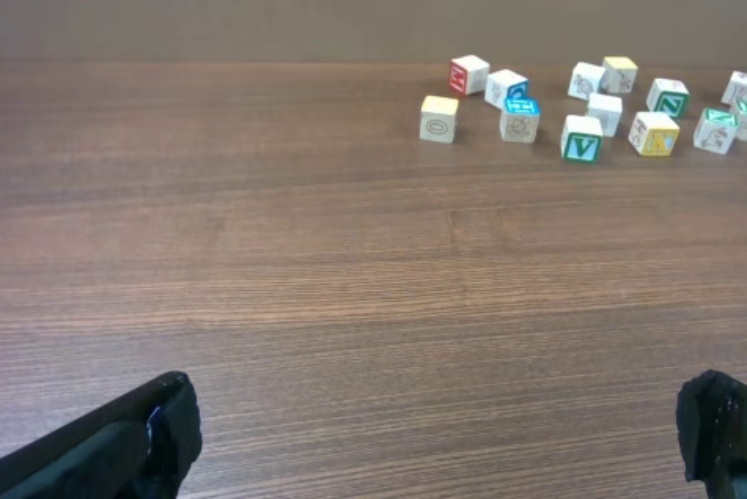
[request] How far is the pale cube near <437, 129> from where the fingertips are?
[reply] Something like 0.380 meters.
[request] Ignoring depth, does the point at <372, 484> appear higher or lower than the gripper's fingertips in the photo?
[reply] In the photo, the point at <372, 484> appears lower than the gripper's fingertips.
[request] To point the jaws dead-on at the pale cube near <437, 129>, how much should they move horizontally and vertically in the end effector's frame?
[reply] The gripper should go 0.008 meters left and 0.060 meters down.
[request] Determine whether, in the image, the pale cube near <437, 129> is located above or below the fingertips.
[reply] In the image, the pale cube near <437, 129> is above the fingertips.
